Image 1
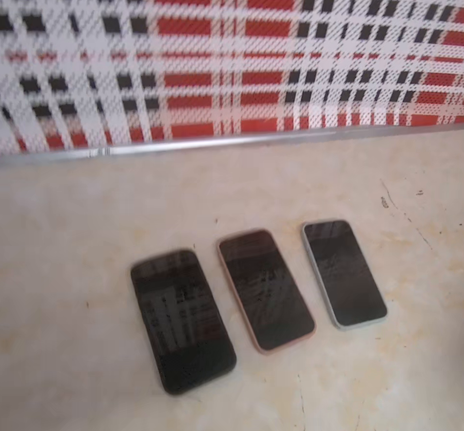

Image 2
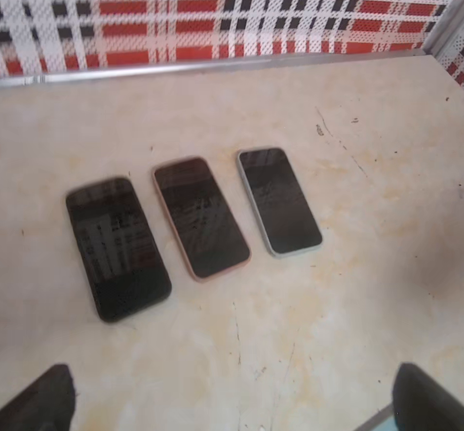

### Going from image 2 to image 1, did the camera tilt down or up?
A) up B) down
A

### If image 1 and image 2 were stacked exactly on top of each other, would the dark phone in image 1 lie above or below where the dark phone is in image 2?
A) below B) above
A

